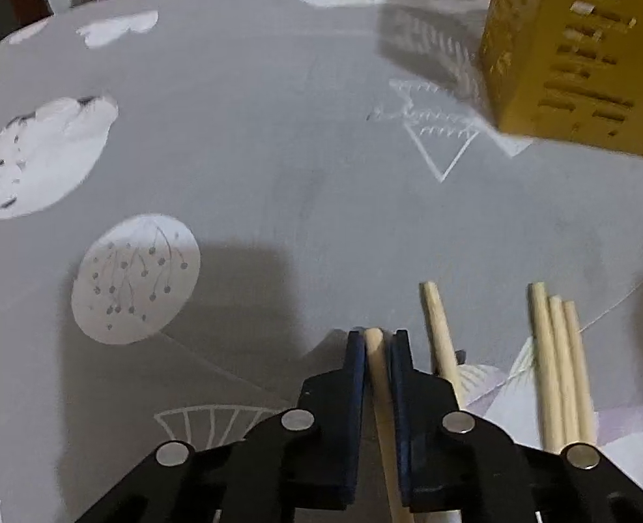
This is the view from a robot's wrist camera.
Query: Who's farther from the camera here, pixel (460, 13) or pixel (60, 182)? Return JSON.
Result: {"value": "pixel (460, 13)"}
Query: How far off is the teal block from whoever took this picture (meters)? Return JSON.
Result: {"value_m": null}
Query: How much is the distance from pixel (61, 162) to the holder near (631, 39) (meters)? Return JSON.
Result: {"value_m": 0.284}
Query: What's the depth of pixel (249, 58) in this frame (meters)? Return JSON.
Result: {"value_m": 0.207}
